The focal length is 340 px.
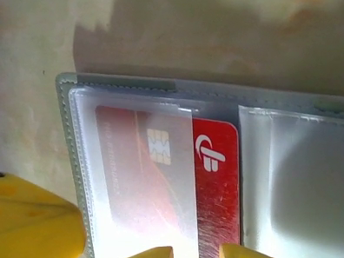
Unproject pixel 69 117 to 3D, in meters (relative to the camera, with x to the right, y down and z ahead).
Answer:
(-0.045, -0.005, 0.151)

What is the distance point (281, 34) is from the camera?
0.08 metres

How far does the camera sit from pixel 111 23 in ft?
0.38

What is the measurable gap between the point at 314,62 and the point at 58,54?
0.10m

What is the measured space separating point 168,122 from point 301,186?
4.4 centimetres

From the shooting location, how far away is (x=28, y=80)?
0.544 feet

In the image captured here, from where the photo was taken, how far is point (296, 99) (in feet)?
0.27

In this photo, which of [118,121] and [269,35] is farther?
[118,121]

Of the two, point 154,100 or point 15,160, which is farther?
point 15,160

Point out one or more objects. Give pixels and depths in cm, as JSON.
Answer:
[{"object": "red credit card", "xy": [218, 181], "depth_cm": 10.0}]

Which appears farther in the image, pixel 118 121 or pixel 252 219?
pixel 118 121

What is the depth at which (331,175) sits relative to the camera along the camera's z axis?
8.1cm

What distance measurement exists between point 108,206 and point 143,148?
0.04 m

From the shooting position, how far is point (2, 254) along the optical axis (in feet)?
0.30

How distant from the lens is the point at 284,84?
3.27 inches

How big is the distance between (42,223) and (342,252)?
8.4 cm

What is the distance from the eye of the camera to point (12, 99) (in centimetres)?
18.3

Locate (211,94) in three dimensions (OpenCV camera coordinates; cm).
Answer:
(1.2, -1.0, 9.8)
